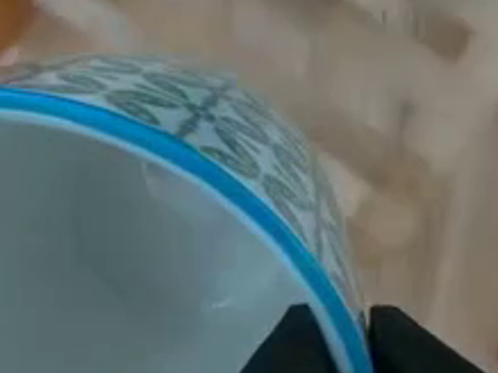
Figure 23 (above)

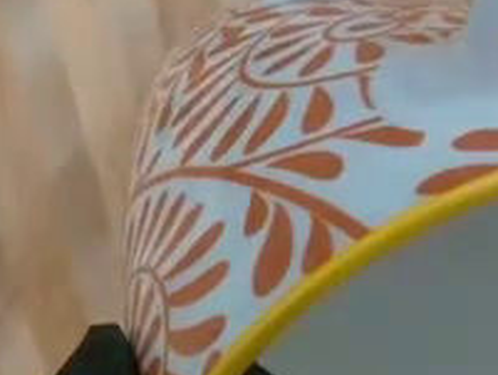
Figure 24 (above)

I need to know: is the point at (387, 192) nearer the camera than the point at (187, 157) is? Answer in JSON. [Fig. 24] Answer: {"value": true}
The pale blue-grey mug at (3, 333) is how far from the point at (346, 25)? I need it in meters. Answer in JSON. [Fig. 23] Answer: {"value_m": 0.152}
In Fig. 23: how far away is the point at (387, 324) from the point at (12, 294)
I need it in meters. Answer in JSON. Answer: {"value_m": 0.084}
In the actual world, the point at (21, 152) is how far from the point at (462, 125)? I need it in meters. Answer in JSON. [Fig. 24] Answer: {"value_m": 0.139}
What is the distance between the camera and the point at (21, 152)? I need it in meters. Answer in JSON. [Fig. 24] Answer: {"value_m": 0.201}
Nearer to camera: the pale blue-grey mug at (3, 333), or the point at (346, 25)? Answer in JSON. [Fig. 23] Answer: {"value": "pale blue-grey mug at (3, 333)"}
